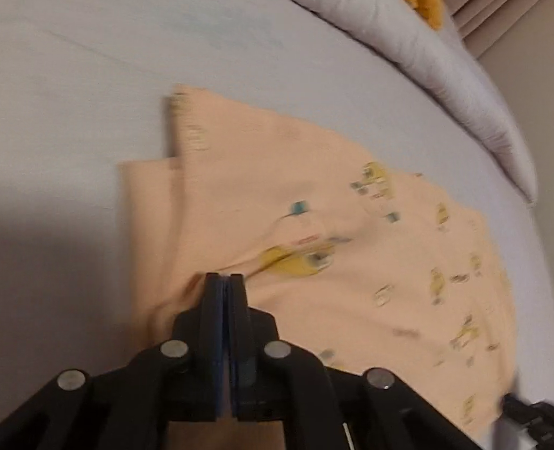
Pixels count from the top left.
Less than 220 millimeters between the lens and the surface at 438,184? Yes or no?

no

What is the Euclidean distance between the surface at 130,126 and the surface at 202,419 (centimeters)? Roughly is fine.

12 centimeters

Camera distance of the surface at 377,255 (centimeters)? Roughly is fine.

19 centimeters

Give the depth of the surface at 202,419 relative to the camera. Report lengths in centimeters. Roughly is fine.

7 centimeters

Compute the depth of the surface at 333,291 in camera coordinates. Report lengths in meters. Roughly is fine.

0.16 meters

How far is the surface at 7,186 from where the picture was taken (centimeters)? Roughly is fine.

9 centimeters

